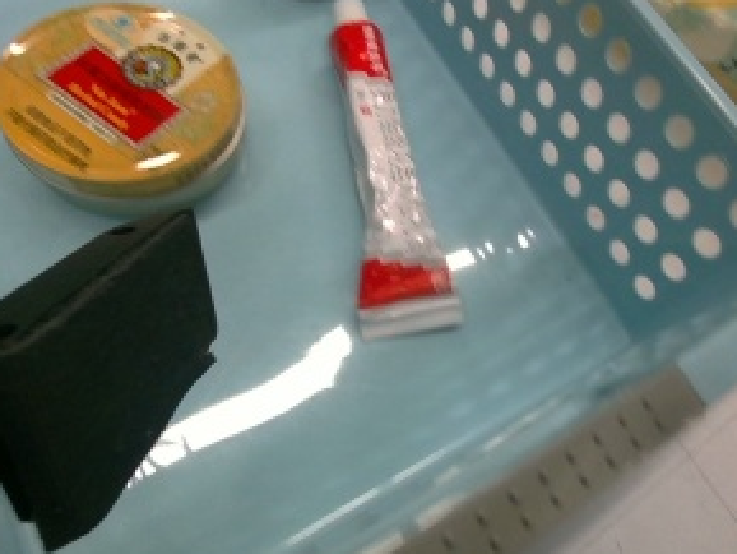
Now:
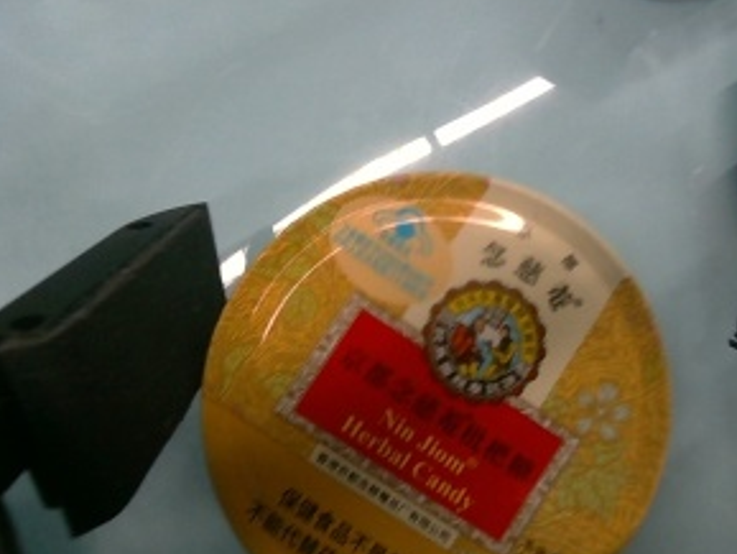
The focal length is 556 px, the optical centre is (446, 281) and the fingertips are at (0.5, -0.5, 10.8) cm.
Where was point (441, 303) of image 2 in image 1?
[133, 50]
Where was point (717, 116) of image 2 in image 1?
[322, 44]
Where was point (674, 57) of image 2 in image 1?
[301, 20]
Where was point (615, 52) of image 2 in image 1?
[270, 15]
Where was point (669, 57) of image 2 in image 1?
[299, 20]
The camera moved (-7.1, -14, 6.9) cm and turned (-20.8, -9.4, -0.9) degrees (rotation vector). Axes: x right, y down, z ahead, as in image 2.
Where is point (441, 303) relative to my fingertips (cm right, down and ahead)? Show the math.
Same point in image 1: (133, 50)
Lens distortion: small
With the camera's turn undone = (133, 50) rotated by (20.8, 9.4, 0.9) degrees = (189, -213)
Disparity in y = -213 - 303 = -516 px
Pixels from centre = -213 - 281 = -494 px
Depth = (focal length * move down - pixels from centre * move ahead) / disparity = (556 * (-14) - (-494) * 6.9) / (-516) = (-7784 - (-3408.6)) / (-516) = -4375.4 / (-516) = 8.5 cm
Right of the camera = (x - centre x) * depth / focal length = (441 - 446) * 8.5 / 556 = -0.1 cm
Down from the camera = (y - centre y) * depth / focal length = (303 - 281) * 8.5 / 556 = 0.3 cm
Offset = (right, down, depth) - fingertips = (-0.1, 0.3, 8.5) - (0.5, -0.5, 10.8) = (-0.6, 0.8, -2.3) cm
Would the fingertips close on that exact spot? yes
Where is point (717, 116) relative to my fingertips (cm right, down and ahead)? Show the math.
Same point in image 1: (322, 44)
Lens distortion: small
With the camera's turn undone = (322, 44) rotated by (20.8, 9.4, 0.9) degrees = (402, -244)
Disparity in y = -244 - 116 = -360 px
Pixels from centre = -244 - 281 = -525 px
Depth = (focal length * move down - pixels from centre * move ahead) / disparity = (556 * (-14) - (-525) * 6.9) / (-360) = (-7784 - (-3622.5)) / (-360) = -4161.5 / (-360) = 11.6 cm
Right of the camera = (x - centre x) * depth / focal length = (717 - 446) * 11.6 / 556 = 5.7 cm
Down from the camera = (y - centre y) * depth / focal length = (116 - 281) * 11.6 / 556 = -3.4 cm
Offset = (right, down, depth) - fingertips = (5.7, -3.4, 11.6) - (0.5, -0.5, 10.8) = (5.2, -2.9, 0.8) cm
Would the fingertips close on that exact spot? no
